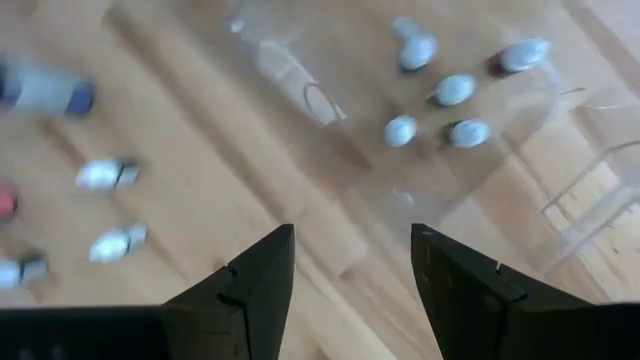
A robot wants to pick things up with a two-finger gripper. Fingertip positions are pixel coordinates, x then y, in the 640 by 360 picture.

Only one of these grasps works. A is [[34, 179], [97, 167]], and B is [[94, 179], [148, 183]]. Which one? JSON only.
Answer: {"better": "B", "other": "misses"}

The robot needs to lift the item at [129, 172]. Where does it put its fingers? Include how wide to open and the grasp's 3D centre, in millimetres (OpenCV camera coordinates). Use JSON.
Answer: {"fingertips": [[97, 143], [139, 203]], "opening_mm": 57, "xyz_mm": [-162, -6, 254]}

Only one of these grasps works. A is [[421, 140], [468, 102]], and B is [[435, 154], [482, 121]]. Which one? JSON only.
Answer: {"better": "B", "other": "blocked"}

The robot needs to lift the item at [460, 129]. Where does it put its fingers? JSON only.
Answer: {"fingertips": [[450, 157], [464, 111]]}

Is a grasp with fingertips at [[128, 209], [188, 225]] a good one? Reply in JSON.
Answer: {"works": false, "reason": "misses"}

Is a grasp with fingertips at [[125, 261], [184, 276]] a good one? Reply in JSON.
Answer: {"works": false, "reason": "slips"}

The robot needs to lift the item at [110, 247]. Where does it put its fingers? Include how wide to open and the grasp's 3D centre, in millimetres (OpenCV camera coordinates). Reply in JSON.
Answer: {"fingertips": [[101, 230], [159, 248]], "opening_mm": 51, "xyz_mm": [-157, 47, 260]}

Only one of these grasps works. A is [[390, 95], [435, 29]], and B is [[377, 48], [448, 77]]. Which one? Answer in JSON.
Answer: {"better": "A", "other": "blocked"}

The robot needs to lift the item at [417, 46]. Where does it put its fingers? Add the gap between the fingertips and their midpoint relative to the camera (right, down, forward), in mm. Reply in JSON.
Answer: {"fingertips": [[383, 98], [438, 23]], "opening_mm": 62, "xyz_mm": [60, -84, 227]}

